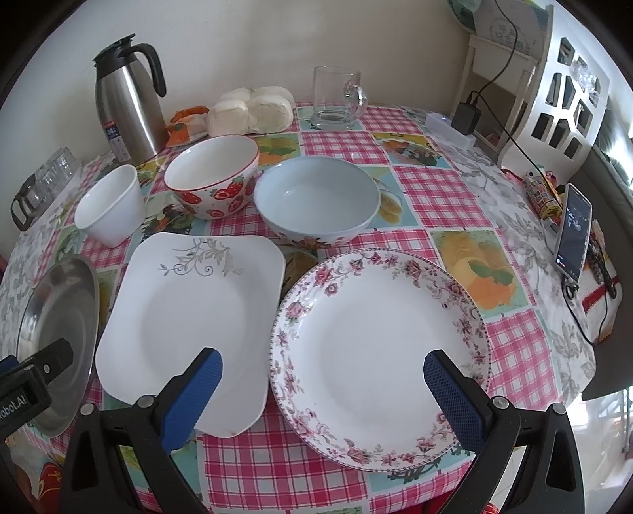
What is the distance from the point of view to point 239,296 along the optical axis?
0.205 m

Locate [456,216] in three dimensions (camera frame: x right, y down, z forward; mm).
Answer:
(179, -82, 278)

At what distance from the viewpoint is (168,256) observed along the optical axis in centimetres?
21.0

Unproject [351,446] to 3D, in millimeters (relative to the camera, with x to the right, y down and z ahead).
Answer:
(21, 118, 141)

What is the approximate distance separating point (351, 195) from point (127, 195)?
0.260 metres

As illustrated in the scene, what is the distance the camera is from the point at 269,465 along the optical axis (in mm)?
139

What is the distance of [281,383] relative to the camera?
153 millimetres

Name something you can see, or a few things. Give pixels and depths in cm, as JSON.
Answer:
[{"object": "floral plate", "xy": [379, 356], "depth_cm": 18.9}]

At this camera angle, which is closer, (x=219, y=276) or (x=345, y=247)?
(x=219, y=276)

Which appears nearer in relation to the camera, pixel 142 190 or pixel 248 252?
pixel 248 252

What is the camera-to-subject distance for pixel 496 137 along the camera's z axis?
1.609 ft

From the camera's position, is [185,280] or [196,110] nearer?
[185,280]

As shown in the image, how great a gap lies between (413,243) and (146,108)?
1.648ft

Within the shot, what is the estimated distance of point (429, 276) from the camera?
0.206m

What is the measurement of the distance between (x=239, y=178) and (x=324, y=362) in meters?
0.187

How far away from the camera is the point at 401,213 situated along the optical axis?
0.274 m

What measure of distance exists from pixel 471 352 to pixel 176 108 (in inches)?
28.76

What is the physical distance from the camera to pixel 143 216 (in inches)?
10.11
